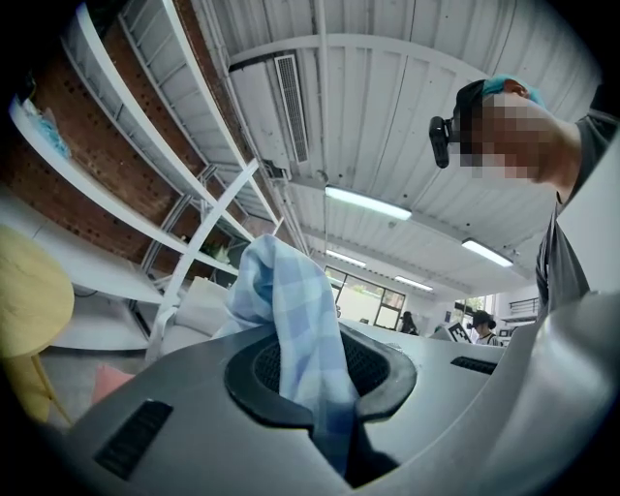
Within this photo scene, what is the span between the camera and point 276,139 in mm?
1566

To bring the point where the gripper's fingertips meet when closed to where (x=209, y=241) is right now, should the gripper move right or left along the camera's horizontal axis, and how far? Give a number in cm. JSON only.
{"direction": "left", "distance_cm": 141.2}

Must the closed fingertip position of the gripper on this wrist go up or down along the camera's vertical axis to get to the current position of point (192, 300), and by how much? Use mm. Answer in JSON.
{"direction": "down", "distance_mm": 398}

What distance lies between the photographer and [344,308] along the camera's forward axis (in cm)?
537.0

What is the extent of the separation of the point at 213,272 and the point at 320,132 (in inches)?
96.15

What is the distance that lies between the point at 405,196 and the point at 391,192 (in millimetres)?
215

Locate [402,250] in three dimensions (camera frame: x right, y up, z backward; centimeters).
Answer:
(219.1, -6.6, -326.0)

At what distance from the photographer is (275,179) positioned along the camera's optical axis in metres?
2.227

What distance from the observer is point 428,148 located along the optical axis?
3.873ft

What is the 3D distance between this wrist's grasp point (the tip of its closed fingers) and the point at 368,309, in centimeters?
608.7

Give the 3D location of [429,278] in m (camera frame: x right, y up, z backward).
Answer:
(3.301, -0.872, -3.461)

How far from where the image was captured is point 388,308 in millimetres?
5220

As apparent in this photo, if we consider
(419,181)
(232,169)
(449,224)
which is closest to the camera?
(232,169)

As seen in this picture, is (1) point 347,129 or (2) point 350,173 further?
(2) point 350,173

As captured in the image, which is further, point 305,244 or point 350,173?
point 305,244

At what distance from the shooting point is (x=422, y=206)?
190.8 centimetres

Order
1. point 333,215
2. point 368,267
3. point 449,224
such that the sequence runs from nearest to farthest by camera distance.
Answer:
point 449,224 < point 333,215 < point 368,267

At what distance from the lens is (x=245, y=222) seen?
225.0 cm

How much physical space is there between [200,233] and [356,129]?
6.292ft

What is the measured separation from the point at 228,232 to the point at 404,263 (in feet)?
13.844

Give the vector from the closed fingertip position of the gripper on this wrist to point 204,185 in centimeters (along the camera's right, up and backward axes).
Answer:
(-117.0, 72.6, -119.2)

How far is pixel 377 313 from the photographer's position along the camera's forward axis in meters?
5.189

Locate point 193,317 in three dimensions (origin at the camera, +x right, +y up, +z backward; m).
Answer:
(-1.012, -0.591, -0.970)

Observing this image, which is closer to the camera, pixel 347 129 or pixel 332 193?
pixel 347 129

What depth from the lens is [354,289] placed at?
561.6 cm

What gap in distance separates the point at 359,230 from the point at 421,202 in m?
1.571

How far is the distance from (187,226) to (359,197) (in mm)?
2165
